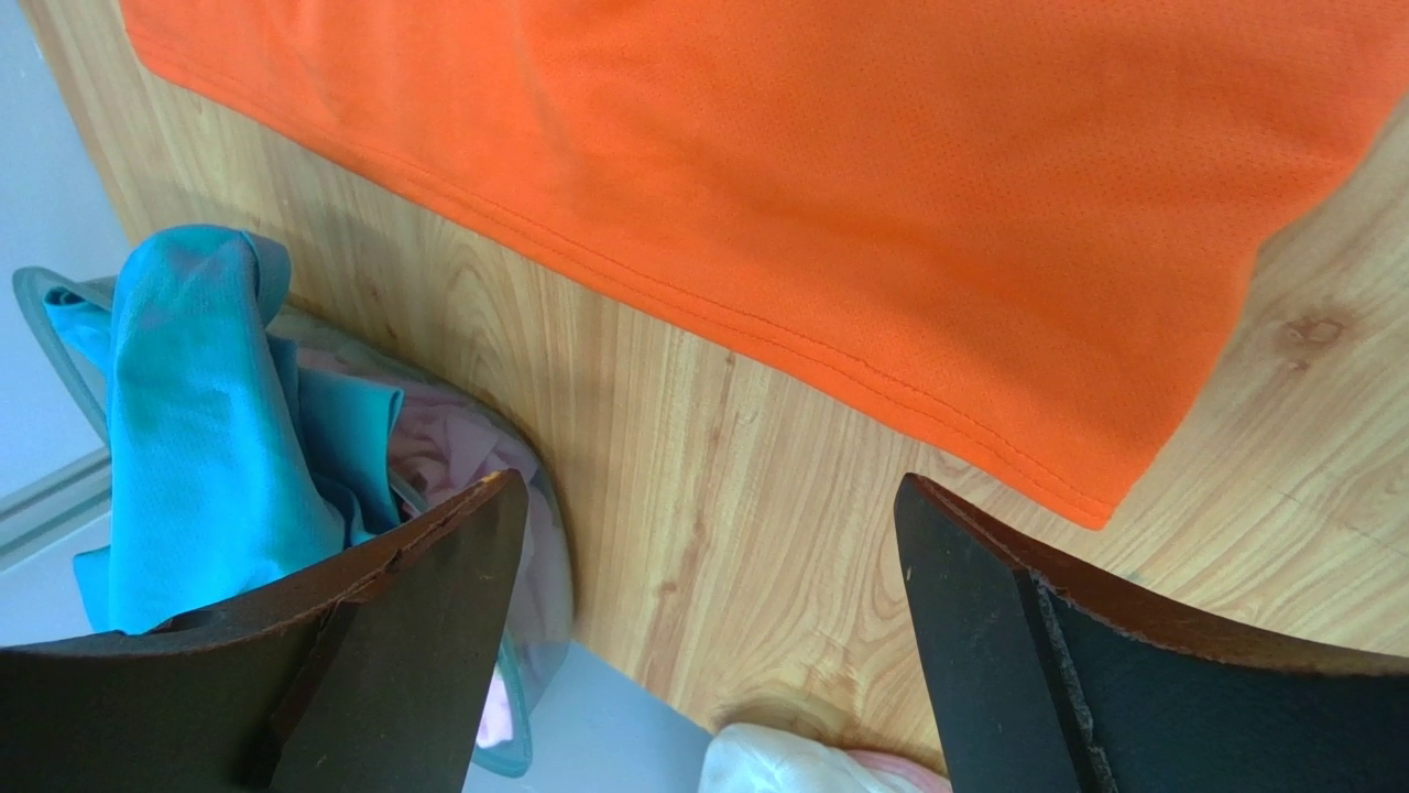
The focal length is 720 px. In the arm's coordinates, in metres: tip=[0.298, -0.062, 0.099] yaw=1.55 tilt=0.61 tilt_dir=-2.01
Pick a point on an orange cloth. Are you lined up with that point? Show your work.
Orange cloth: pixel (941, 196)
Going straight down, the gripper lands at: (870, 322)
Error right in the image ~ 0.012 m
Error up in the image ~ 0.039 m
Image right, in the arm's axes = (cos(yaw), sin(yaw)) = (cos(1.55), sin(1.55)) = (0.021, 1.000)
Image up, in the arm's axes = (-sin(yaw), cos(yaw)) = (-1.000, 0.021)
Move = error right * image right + error up * image up = 0.012 * (0.021, 1.000) + 0.039 * (-1.000, 0.021) = (-0.039, 0.013) m
Target = tip + move = (0.298, -0.062) + (-0.039, 0.013) = (0.259, -0.049) m
Length of the move = sqrt((-0.039)**2 + 0.013**2) = 0.041 m
Lined up (within 0.02 m)? 0.041 >= 0.02, so no
